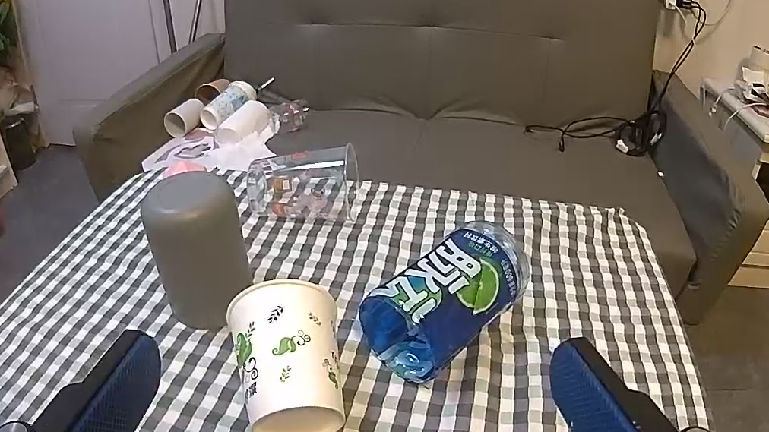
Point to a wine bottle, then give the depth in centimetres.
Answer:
No wine bottle visible
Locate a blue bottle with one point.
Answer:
446,298
